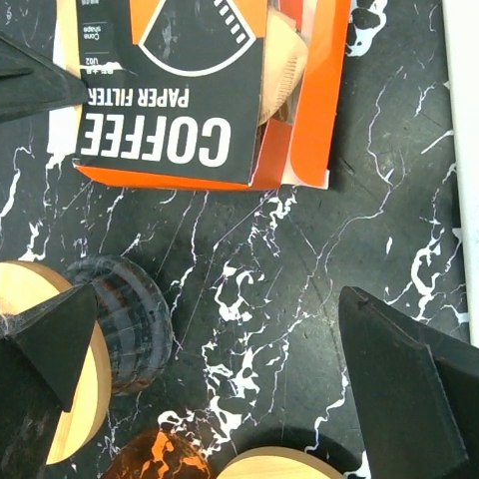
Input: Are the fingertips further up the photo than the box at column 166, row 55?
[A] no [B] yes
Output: A
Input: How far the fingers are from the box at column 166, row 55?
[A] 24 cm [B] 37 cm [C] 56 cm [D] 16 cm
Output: D
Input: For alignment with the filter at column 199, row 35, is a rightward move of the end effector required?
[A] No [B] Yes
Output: A
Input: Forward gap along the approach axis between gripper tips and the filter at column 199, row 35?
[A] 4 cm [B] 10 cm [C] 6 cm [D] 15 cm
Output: D
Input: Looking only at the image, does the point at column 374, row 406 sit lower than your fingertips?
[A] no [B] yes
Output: B
